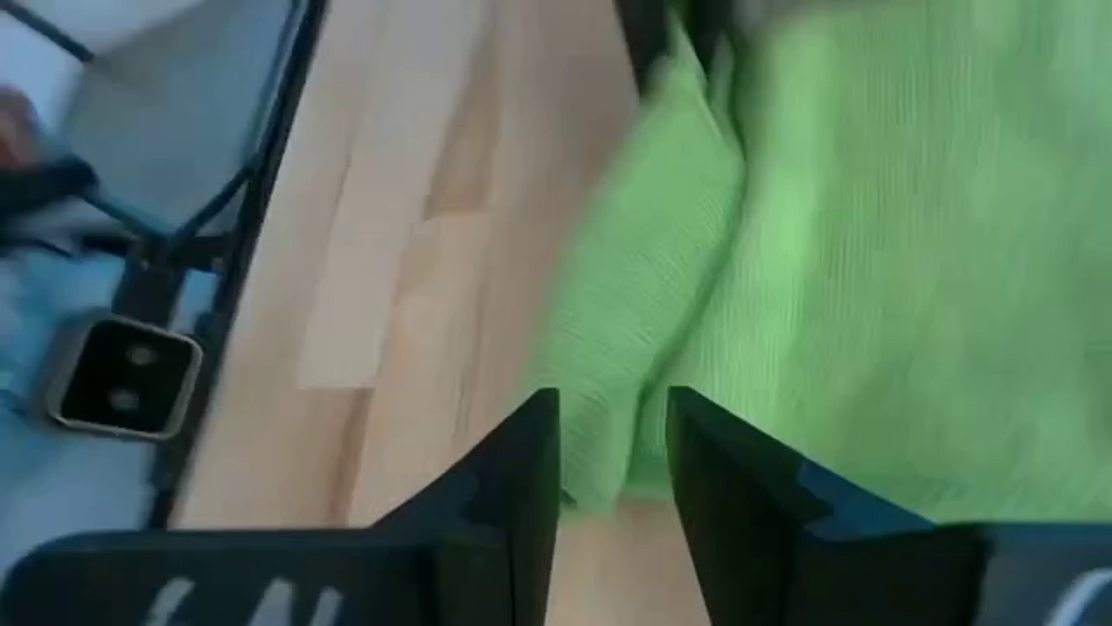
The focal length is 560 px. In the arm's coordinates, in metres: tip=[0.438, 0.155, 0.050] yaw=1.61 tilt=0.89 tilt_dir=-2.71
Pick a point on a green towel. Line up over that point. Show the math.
Green towel: at (871, 298)
Where the gripper would land: (683, 458)
Gap right in the picture ≈ 0.053 m
Gap up in the picture ≈ 0.035 m
Picture right, in the arm's axes = (cos(yaw), sin(yaw)) = (cos(1.61), sin(1.61)) = (-0.039, 0.999)
Picture up, in the arm's axes = (-sin(yaw), cos(yaw)) = (-0.999, -0.039)
Move = gap right × picture right + gap up × picture up = 0.053 × (-0.039, 0.999) + 0.035 × (-0.999, -0.039) = (-0.037, 0.052) m
Goal = tip + move = (0.438, 0.155) + (-0.037, 0.052) = (0.401, 0.207) m
Distance to move = √((-0.037)² + 0.052²) = 0.064 m
Lined up before moving (within 0.02 m)? 0.064 ≥ 0.02, so no
